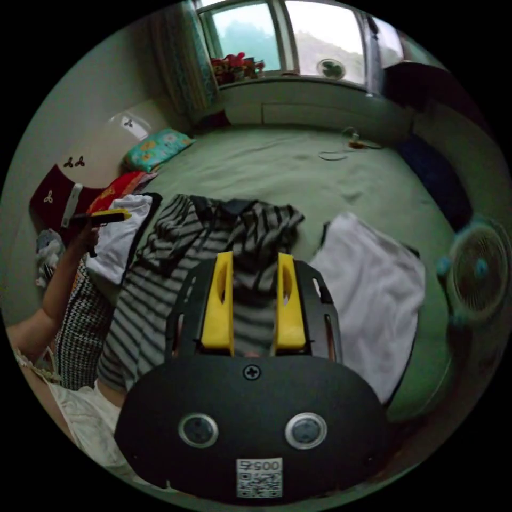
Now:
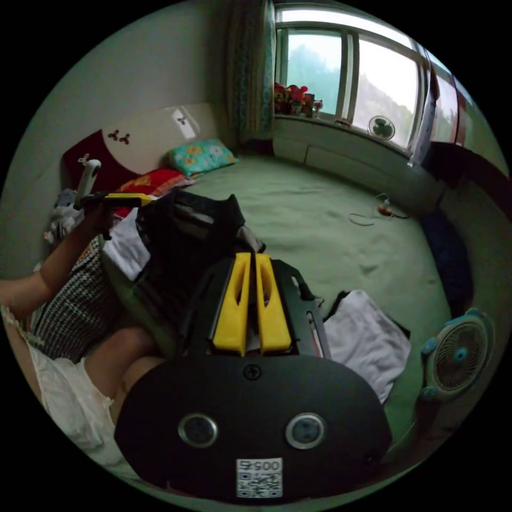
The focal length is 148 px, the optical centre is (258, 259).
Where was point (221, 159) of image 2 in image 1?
[177, 144]
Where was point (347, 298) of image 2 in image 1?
[334, 224]
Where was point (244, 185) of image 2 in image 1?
[204, 159]
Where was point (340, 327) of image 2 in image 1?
[334, 256]
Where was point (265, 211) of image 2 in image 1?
[229, 173]
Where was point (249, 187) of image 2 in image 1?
[210, 158]
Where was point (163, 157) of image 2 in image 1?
[121, 163]
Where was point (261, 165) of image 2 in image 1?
[218, 137]
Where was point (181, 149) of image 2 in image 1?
[135, 149]
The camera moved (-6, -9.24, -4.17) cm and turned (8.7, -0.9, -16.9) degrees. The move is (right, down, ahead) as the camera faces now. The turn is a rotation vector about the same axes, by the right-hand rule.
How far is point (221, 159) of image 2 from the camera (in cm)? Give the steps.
Same point in image 1: (177, 144)
Lens distortion: too large to triangulate
Depth ≈ 121.7 cm
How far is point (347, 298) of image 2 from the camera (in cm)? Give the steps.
Same point in image 1: (334, 224)
Lens distortion: too large to triangulate
Depth ≈ 38.4 cm
